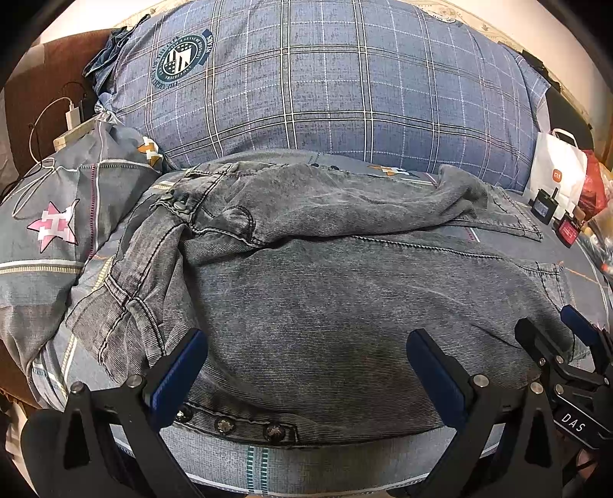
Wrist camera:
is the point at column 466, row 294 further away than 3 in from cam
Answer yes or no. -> yes
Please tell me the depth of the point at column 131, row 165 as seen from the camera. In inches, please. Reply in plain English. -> In this image, the depth of the point at column 131, row 165 is roughly 12.4 in.
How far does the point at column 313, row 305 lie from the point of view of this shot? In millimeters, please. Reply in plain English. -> The range from the camera to the point at column 313, row 305 is 173 mm.
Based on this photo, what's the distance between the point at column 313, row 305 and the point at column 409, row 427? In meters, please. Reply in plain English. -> Measured point to point, the point at column 313, row 305 and the point at column 409, row 427 are 0.113 m apart.
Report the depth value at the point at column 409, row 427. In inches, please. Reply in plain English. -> The range from the camera to the point at column 409, row 427 is 4.4 in.
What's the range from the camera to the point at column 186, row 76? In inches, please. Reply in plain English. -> The distance from the camera to the point at column 186, row 76 is 12.6 in.
